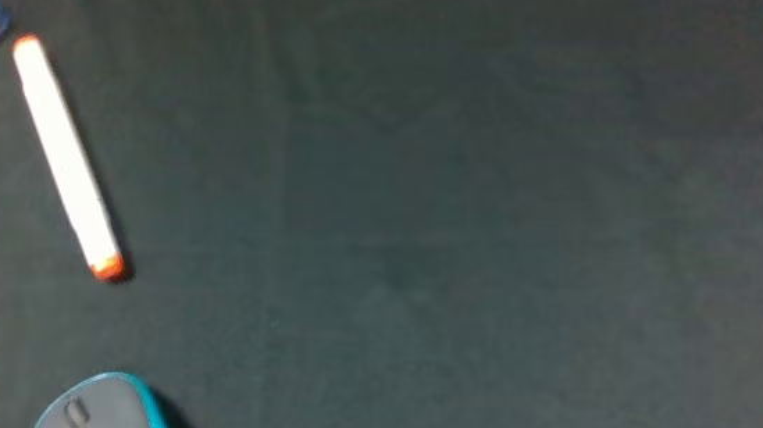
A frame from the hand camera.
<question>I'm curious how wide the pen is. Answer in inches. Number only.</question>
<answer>0.8</answer>
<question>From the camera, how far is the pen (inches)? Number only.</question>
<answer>17.2</answer>
